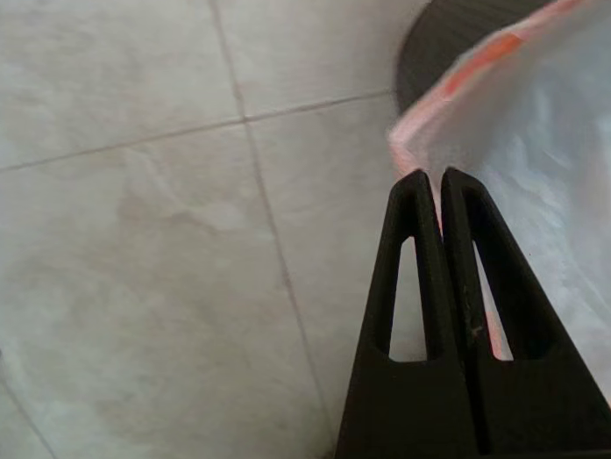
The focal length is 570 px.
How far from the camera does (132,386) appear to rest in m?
0.661

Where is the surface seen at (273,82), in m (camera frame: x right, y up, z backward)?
(-0.027, 0.129, -0.501)

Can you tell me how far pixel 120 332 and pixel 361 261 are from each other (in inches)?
10.26

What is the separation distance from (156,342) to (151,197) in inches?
6.77

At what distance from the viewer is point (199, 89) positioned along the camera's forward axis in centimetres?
50.1

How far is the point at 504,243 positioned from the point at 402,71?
40.7 cm

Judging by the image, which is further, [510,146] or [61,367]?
[61,367]

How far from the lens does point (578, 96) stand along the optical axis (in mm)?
219

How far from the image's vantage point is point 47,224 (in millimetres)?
560

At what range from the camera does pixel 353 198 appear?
56.5 cm

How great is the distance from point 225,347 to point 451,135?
45.2 centimetres

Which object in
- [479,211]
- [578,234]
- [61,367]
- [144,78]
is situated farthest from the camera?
[61,367]

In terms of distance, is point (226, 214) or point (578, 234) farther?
point (226, 214)

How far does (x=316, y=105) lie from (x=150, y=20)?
0.493 feet

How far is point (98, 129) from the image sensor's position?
0.514m

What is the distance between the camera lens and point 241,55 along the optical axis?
489 millimetres

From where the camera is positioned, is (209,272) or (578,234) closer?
(578,234)

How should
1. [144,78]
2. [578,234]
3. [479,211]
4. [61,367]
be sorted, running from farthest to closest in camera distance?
[61,367] → [144,78] → [578,234] → [479,211]

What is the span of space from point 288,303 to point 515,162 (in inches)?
16.47

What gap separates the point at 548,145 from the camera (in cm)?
22.6

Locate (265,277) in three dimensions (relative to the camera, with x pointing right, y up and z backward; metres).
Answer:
(-0.040, -0.050, -0.604)

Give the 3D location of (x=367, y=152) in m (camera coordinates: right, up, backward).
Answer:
(0.060, 0.074, -0.541)

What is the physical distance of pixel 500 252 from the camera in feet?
0.355
